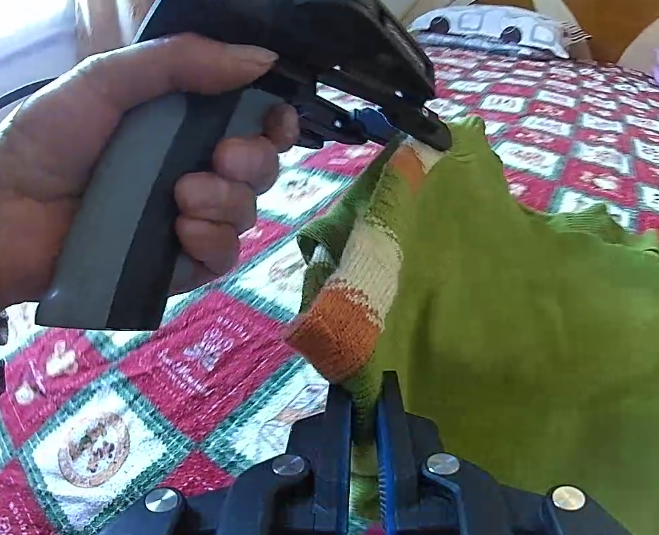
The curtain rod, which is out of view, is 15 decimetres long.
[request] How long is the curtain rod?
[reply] 15 decimetres.
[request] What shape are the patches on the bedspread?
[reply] Squares.
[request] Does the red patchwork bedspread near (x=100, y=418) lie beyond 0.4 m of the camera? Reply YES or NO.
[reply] NO
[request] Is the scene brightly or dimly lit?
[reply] Brightly lit.
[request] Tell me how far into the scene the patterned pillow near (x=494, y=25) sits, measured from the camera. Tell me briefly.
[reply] Around 1.127 m.
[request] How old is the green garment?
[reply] Can't tell from the photo.
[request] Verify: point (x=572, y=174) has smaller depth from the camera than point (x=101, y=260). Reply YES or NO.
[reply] NO
